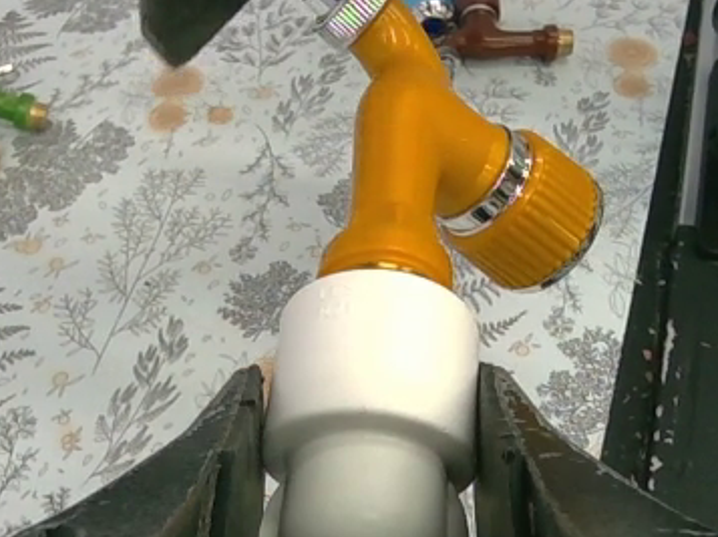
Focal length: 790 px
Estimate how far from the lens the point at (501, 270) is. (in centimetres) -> 20.7
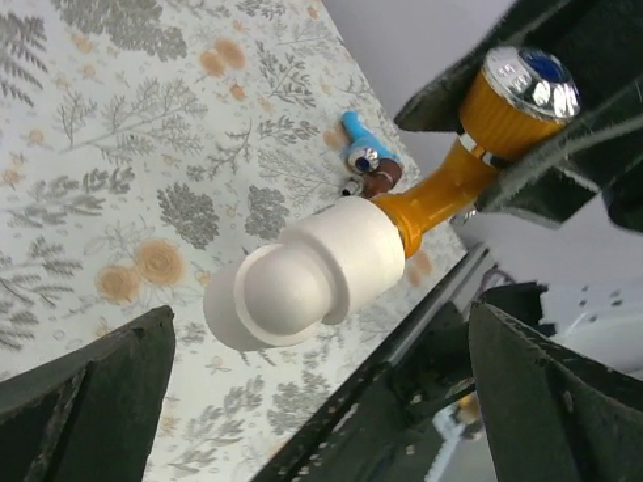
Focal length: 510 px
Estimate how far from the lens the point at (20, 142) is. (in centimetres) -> 36.5
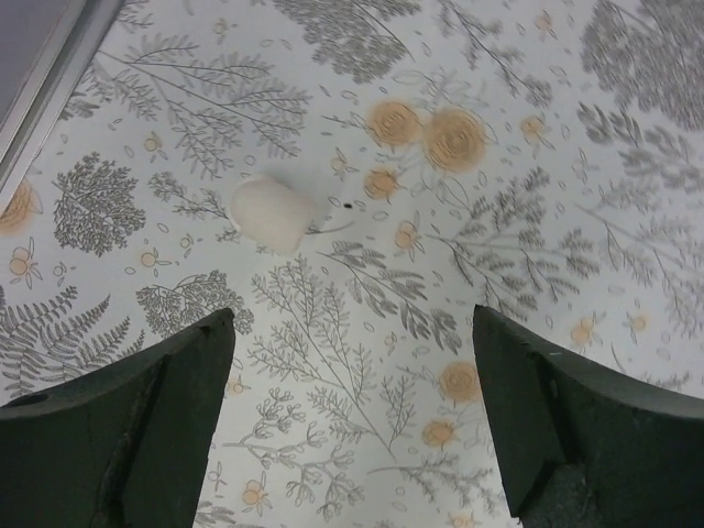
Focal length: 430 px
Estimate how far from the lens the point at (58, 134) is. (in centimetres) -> 26.4
